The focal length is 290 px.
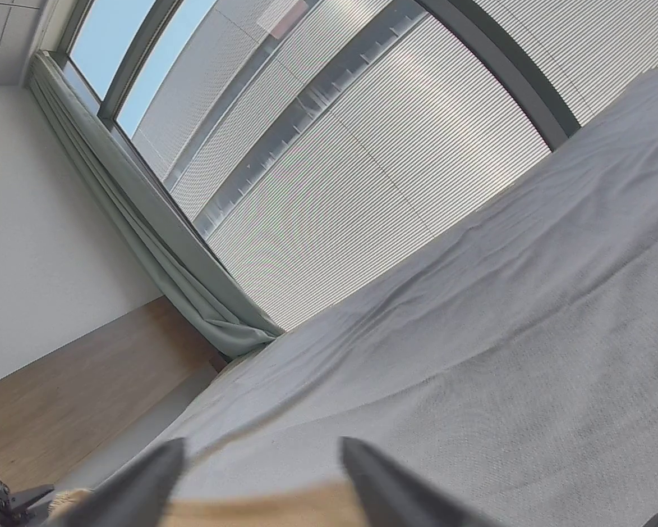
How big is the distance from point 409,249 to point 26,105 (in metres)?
2.542

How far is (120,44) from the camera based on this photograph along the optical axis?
1219 millimetres

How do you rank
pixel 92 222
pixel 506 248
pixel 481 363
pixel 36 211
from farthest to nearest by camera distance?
1. pixel 92 222
2. pixel 36 211
3. pixel 506 248
4. pixel 481 363

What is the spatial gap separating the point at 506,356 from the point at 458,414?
0.071 metres

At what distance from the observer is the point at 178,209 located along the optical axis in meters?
1.245

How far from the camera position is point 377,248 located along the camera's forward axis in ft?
3.583

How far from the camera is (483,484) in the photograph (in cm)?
14.5

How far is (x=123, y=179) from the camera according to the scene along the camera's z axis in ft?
3.762

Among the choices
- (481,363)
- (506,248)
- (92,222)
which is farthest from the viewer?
(92,222)

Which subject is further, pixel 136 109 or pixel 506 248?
pixel 136 109

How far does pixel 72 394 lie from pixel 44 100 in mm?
1902

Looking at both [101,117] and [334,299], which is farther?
[101,117]

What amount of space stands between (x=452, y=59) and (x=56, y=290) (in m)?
1.771

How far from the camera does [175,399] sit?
0.992m

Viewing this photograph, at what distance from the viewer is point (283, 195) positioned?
1.139 metres

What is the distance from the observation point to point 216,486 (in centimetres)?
31.2

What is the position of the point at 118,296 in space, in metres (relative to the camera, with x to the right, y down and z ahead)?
(-0.958, 0.140, 1.101)

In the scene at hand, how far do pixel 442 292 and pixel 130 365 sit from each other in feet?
3.656

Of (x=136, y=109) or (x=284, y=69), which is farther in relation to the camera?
(x=136, y=109)

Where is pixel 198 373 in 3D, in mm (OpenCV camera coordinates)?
(-569, 492, 1143)

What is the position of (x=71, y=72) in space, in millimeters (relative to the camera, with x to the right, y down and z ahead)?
(-1662, -1392, 1294)

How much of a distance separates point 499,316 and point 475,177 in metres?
0.816

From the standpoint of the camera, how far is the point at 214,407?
730mm
